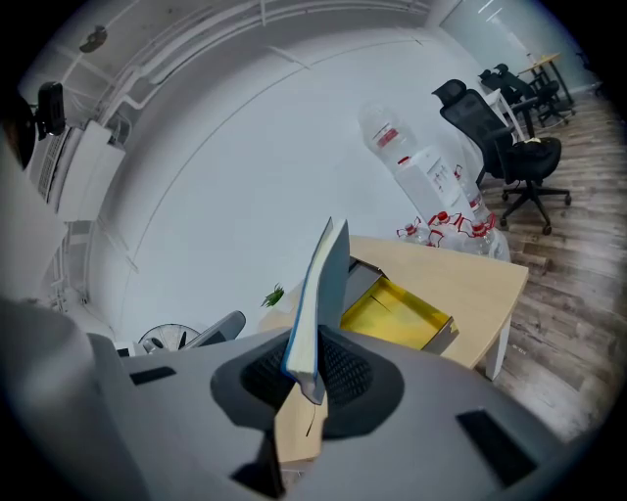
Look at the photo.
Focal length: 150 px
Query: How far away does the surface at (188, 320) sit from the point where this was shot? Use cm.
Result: The surface at (188, 320) sits about 107.6cm away.
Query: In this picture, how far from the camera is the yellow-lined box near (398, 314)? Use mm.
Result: 278mm from the camera.
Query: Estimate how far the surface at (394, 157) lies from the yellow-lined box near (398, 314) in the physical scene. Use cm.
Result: The distance is about 111.3cm.
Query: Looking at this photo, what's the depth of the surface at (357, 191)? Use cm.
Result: Somewhere near 102.5cm.
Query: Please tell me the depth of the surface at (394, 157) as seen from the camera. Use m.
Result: Approximately 0.883m.
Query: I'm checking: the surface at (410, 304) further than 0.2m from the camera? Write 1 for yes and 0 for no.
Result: 1
